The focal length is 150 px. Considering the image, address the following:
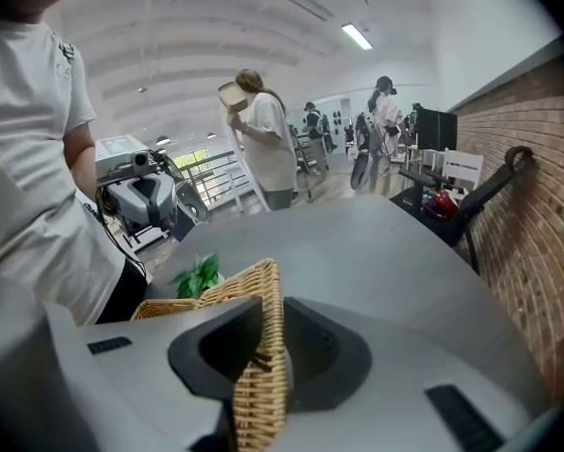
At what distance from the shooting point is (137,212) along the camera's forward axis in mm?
126

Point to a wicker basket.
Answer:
[257, 395]

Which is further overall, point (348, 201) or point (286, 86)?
point (286, 86)

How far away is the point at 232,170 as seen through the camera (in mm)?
2228

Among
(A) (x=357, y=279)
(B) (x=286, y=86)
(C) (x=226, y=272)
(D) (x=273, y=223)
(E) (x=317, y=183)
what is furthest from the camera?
(B) (x=286, y=86)

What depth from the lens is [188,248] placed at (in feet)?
1.515

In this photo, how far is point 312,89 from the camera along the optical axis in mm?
3726

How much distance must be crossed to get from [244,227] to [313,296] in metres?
0.346

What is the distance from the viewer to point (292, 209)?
56.7 centimetres

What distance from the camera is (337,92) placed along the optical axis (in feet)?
11.113

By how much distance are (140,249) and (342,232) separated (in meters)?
3.420

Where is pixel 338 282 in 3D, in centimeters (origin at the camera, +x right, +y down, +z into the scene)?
(10.5, 10.4, 26.4)

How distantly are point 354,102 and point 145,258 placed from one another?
19.639 feet

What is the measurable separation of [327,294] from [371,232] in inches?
8.68

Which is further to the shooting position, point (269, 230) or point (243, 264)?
point (269, 230)

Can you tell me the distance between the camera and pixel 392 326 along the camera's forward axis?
0.172m

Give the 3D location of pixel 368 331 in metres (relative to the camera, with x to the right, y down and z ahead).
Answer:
(0.125, 0.150, 0.177)

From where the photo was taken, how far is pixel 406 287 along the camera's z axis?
21.6cm
